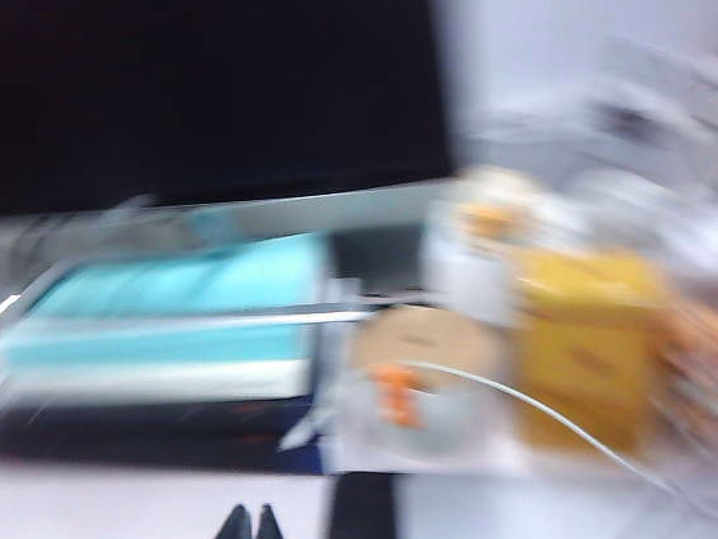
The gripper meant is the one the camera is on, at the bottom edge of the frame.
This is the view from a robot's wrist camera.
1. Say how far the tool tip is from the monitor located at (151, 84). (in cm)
About 39.2 centimetres.
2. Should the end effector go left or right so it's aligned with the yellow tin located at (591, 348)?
For the yellow tin located at (591, 348), it's right.
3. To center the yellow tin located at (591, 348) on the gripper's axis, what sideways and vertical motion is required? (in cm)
It's 18.5 centimetres to the right and 15.2 centimetres down.
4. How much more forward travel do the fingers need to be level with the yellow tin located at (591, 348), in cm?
24.8 centimetres ahead.
